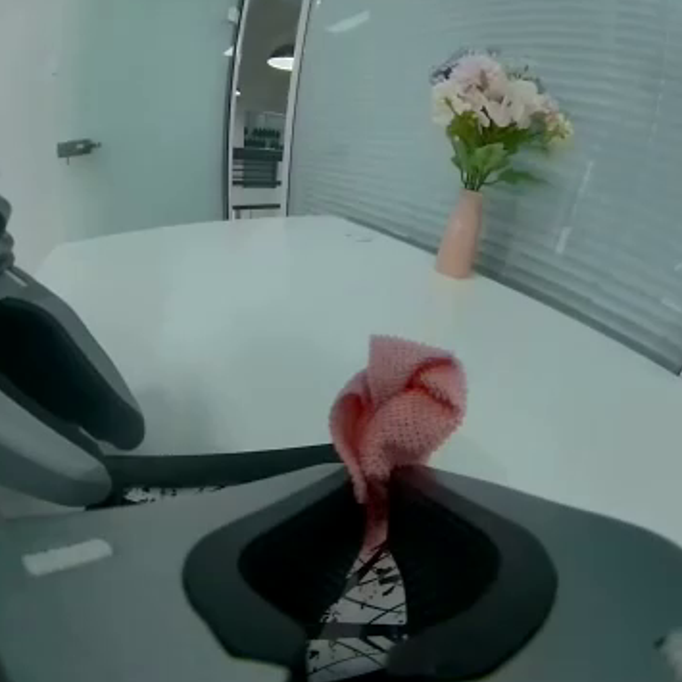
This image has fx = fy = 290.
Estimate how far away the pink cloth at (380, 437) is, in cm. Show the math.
Physical size ≈ 3.9 cm
Endpoints: (331, 409), (423, 461)
Apparent size = √((423 − 331)² + (461 − 409)²) = 106 px
Distance from the camera = focal length × physical size ÷ apparent size = 290 × 3.9 ÷ 106 = 10.7 cm
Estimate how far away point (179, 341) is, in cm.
20.7
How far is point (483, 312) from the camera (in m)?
0.332
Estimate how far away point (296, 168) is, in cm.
85.0
